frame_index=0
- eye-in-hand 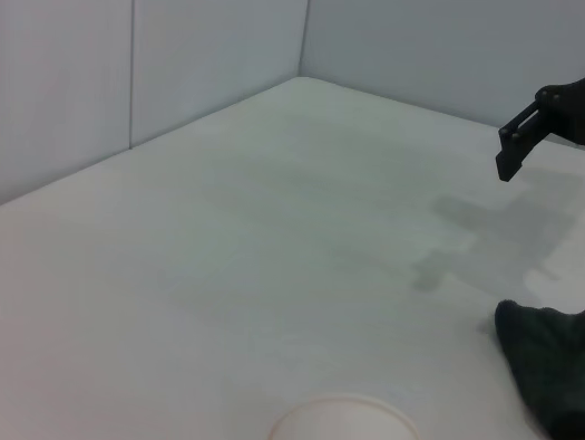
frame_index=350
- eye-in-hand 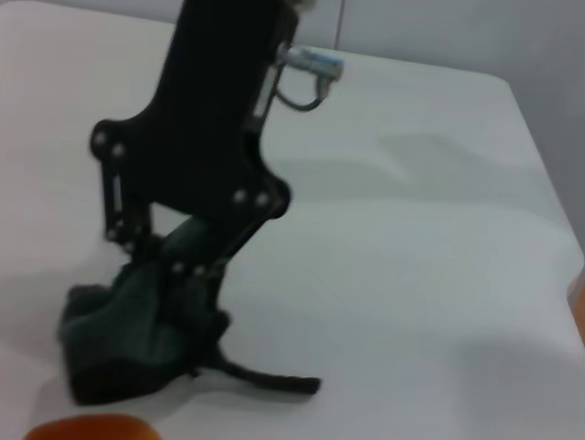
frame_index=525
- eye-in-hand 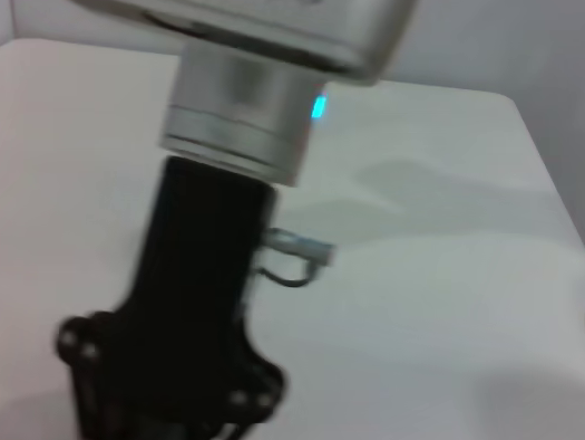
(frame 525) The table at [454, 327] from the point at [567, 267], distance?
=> Approx. 5.0 in.
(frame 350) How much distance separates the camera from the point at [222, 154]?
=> Approx. 11.2 in.
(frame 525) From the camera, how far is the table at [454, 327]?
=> Approx. 16.6 in.
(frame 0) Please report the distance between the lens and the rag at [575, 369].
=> Approx. 17.3 in.
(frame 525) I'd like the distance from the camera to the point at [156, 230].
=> Approx. 9.9 in.
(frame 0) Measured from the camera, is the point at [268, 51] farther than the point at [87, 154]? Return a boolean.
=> True
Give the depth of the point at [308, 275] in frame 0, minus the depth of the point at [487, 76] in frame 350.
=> -12.0 in.
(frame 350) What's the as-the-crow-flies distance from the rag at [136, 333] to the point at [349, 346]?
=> Approx. 4.9 in.
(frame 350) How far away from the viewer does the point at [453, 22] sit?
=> Approx. 31.9 in.
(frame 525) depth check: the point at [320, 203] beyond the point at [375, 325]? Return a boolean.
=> True
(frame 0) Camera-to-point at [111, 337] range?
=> Approx. 16.9 in.
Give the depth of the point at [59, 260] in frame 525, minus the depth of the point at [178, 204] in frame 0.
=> -5.8 in.
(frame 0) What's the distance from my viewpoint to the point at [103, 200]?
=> Approx. 22.8 in.
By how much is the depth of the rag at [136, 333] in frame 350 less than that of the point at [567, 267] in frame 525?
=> 7.5 in.
